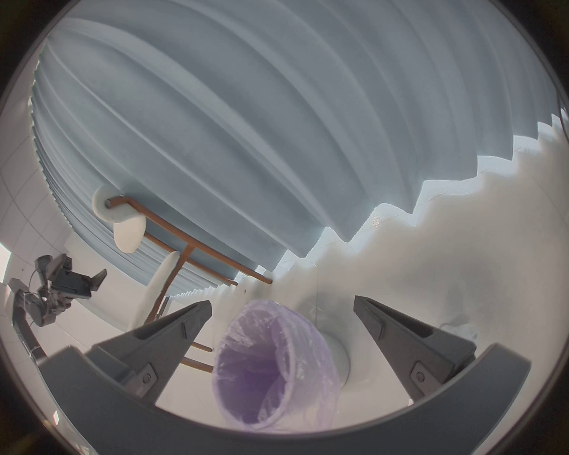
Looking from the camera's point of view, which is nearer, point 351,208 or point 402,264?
point 402,264

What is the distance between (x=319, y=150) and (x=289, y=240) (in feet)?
1.033

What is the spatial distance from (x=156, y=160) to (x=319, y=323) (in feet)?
2.457

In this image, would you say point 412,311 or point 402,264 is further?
point 402,264

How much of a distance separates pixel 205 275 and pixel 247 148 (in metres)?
0.862

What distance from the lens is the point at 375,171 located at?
14.76 inches

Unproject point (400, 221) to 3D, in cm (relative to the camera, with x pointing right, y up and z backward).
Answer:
(36.9, 2.0, -41.6)

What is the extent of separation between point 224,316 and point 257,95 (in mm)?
1036

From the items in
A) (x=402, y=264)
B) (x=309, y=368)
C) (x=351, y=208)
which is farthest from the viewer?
(x=351, y=208)

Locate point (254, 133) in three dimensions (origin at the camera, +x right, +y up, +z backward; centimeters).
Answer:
(-6.4, 19.9, -29.3)

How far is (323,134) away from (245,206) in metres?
0.296

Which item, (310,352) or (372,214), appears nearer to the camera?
(310,352)

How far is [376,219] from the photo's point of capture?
490 millimetres

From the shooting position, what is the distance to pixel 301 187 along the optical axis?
1.238 ft

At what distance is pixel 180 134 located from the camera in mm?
327

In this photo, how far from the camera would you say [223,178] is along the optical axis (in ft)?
1.346

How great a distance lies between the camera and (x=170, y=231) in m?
0.482

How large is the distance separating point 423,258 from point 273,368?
460 mm

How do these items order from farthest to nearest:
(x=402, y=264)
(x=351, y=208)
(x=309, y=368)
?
(x=351, y=208) > (x=402, y=264) > (x=309, y=368)

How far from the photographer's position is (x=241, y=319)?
301mm

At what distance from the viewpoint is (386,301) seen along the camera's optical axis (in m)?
0.323

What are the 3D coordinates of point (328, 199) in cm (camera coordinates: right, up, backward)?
(12.0, 7.7, -40.8)

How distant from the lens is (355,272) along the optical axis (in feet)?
1.431
